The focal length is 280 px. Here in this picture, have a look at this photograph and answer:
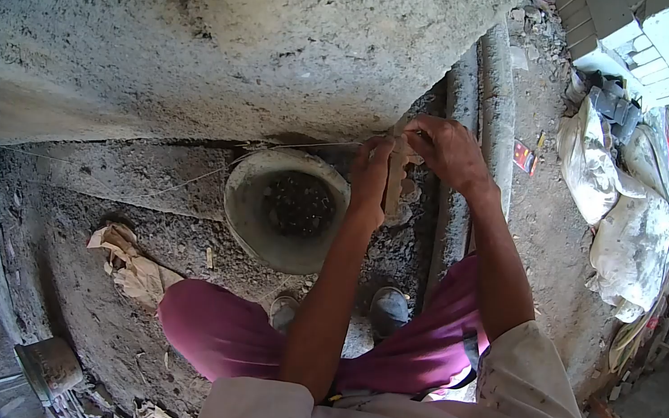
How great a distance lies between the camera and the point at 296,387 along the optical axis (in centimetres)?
27.2

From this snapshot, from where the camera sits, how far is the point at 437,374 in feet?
1.29

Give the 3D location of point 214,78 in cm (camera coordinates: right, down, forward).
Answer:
(-13.3, -13.7, 25.4)

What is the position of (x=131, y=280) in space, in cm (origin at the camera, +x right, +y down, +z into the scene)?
(-68.5, 24.5, 71.8)

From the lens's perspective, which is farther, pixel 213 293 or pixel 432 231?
pixel 432 231

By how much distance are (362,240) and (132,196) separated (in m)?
0.72

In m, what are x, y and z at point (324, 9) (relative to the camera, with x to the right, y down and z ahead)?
(-0.009, -0.119, 0.134)

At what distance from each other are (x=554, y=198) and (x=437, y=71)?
0.88 meters

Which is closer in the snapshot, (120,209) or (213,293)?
(213,293)

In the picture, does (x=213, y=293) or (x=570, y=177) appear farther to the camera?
(x=570, y=177)

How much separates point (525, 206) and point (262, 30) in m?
0.89

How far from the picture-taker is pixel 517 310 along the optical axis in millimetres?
288

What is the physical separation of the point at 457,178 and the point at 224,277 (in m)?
0.65

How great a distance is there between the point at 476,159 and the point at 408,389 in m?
0.40

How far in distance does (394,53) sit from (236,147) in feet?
1.86

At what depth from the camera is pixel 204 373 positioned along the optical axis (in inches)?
12.42

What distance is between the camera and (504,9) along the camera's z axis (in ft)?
0.33

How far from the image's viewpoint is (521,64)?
72.3 cm

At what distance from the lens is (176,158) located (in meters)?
0.66

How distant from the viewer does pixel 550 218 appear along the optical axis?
0.75 m

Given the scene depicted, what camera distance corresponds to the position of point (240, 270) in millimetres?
714
